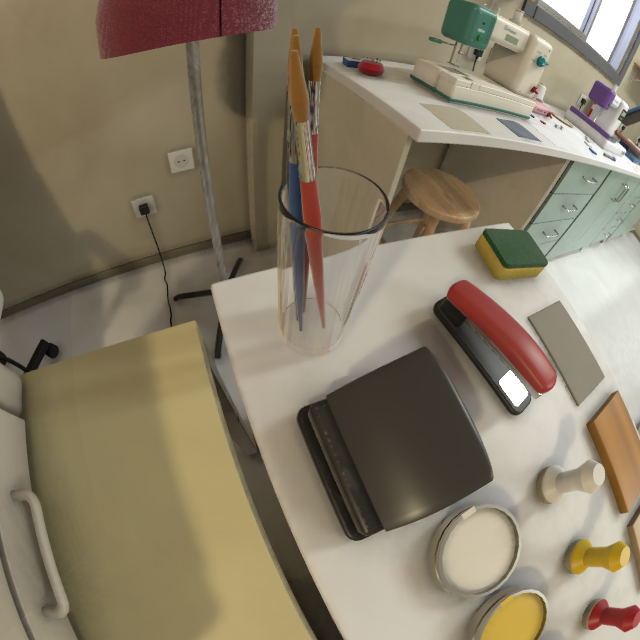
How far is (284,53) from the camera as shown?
642mm

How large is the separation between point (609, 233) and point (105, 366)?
2903mm

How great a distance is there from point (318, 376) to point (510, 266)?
26.9 cm

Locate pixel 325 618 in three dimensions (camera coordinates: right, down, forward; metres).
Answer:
(0.016, 0.884, 0.642)

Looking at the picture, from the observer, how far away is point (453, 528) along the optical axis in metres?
0.193

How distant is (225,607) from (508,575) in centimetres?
22.9

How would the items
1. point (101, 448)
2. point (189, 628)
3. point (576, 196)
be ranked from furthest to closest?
point (576, 196)
point (101, 448)
point (189, 628)

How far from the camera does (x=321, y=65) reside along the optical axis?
0.388 feet

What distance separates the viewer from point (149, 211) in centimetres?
98.0

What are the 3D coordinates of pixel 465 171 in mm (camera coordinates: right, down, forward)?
(660, -673, 1223)

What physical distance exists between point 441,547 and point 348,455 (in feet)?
0.360

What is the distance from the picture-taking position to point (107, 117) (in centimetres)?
65.0

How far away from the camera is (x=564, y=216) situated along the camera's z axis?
3.570 feet

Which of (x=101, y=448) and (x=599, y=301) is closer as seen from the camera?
(x=101, y=448)

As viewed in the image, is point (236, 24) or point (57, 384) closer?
point (57, 384)

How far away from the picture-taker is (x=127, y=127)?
712mm

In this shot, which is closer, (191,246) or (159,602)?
(159,602)

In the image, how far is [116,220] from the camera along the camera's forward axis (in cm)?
96.7

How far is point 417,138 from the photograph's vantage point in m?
0.506

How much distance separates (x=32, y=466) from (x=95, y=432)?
3.38 inches

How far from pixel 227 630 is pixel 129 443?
6.83 inches

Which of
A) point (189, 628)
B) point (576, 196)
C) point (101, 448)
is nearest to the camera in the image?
point (189, 628)

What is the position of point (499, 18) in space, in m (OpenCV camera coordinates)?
(0.454, -0.763, 0.443)
